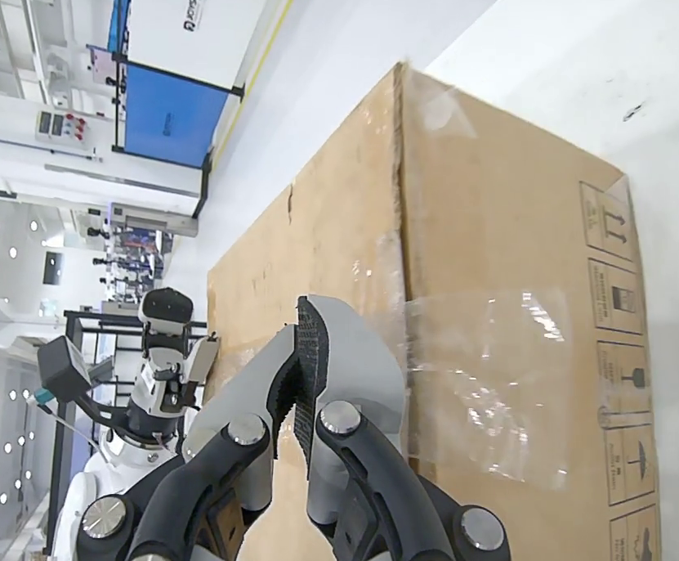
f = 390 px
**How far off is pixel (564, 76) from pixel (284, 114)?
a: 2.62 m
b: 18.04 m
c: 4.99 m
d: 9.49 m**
a: 2.62 m

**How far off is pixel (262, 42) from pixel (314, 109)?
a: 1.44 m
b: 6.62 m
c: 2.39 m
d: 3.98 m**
a: 1.44 m

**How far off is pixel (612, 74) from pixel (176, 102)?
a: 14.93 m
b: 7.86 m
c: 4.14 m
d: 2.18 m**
c: 4.14 m

